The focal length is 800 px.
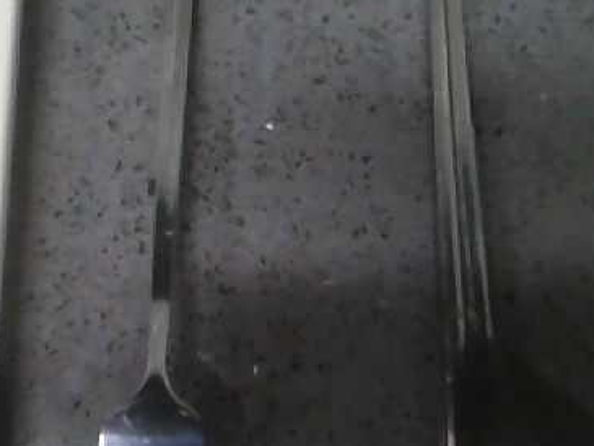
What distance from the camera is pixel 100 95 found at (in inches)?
8.35

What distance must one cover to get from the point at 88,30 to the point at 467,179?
0.109 meters

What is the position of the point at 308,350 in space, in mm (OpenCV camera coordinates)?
(3, 32, 203)

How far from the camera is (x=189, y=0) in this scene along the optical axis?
0.214m

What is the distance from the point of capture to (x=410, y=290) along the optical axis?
206mm

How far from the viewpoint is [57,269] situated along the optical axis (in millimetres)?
205

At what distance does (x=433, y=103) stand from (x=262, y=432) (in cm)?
9.4

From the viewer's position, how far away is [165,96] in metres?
0.211

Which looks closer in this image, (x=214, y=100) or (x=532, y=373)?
(x=532, y=373)

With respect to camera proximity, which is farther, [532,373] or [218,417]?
[218,417]

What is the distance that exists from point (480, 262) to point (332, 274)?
0.037m

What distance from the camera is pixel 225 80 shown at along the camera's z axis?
213mm

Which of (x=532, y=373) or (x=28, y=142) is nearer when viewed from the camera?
(x=532, y=373)

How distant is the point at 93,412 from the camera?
0.656 feet

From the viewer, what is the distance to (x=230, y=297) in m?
0.205

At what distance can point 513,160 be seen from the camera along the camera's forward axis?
211 mm

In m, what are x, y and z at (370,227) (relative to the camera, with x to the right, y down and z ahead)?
(0.019, 0.001, 0.208)

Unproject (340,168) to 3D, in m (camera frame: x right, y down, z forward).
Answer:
(0.011, -0.014, 0.210)

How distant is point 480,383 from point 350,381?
9.3 cm

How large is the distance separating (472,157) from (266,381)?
0.078m

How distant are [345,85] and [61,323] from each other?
9.7 cm
